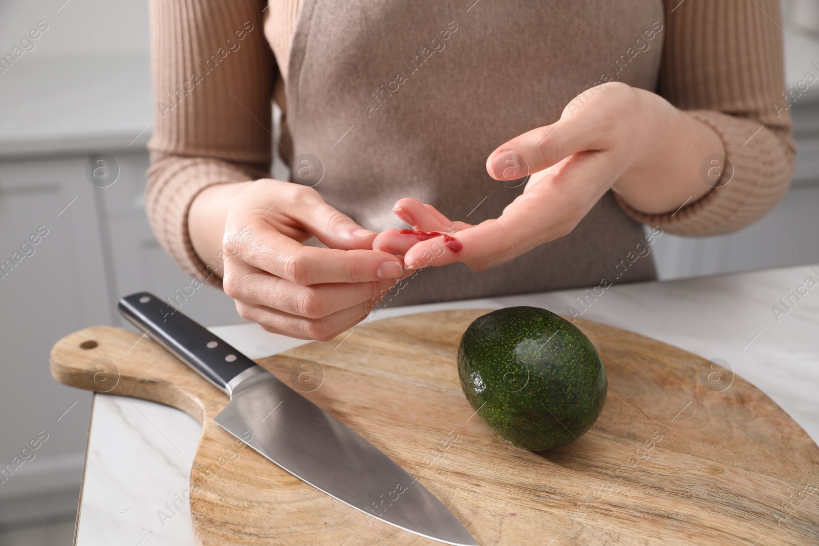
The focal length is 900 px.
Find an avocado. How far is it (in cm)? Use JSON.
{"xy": [532, 376], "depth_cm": 44.6}
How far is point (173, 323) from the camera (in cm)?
56.0
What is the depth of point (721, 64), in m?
0.63
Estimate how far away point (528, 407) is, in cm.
44.5
